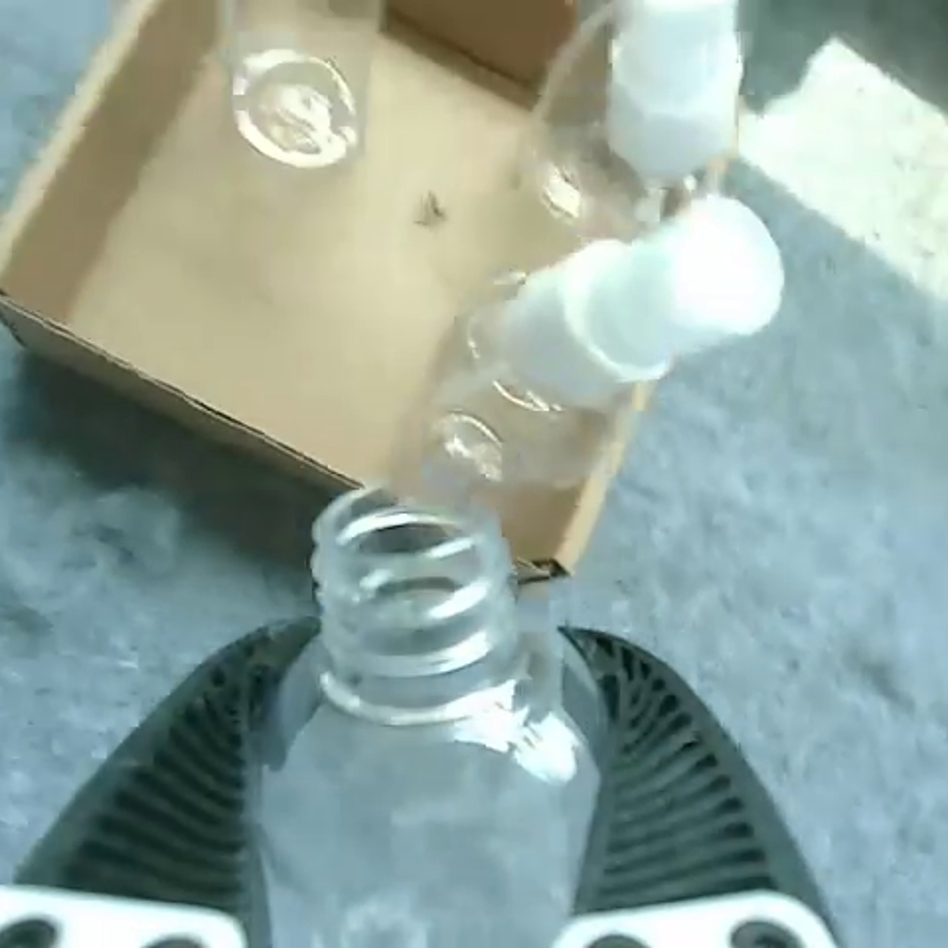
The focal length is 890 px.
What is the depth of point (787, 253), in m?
0.299
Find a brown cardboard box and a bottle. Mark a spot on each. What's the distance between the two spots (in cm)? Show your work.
Brown cardboard box: pixel (271, 307), depth ~ 25.4 cm
Bottle: pixel (299, 54), depth ~ 27.1 cm
Difference across the image ~ 8.0 cm
Depth difference = 27.1 - 25.4 = 1.7 cm
Straight-line distance = sqrt(difference across the image**2 + depth difference**2) = sqrt(8.0**2 + 1.7**2) = 8.2 cm
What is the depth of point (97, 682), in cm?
22.6
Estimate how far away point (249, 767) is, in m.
0.097
